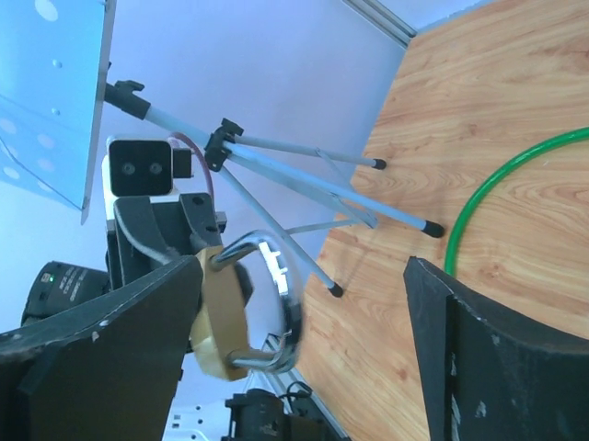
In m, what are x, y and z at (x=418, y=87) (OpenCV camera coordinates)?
(0.232, -0.248, 0.724)

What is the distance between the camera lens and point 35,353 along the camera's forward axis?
6.6 cm

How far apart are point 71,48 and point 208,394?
2.273ft

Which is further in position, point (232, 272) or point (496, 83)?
point (496, 83)

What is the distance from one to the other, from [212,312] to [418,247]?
44.6 centimetres

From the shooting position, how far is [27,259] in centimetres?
67.9

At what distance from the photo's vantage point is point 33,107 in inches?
17.85

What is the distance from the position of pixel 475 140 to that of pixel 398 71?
1.342ft

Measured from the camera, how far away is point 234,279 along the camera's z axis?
0.17 metres

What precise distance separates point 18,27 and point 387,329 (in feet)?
1.78

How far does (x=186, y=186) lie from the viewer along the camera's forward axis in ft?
2.52

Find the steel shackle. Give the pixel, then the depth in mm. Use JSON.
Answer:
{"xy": [285, 294], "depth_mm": 112}

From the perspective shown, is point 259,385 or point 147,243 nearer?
point 147,243

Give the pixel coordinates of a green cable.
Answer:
(510, 165)

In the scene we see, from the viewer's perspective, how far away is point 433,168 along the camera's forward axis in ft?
1.96

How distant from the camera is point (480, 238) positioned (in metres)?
0.47

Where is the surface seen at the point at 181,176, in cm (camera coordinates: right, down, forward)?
(-8.5, -3.3, 30.3)

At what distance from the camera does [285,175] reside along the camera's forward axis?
554 millimetres

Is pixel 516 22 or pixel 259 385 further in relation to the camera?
pixel 259 385
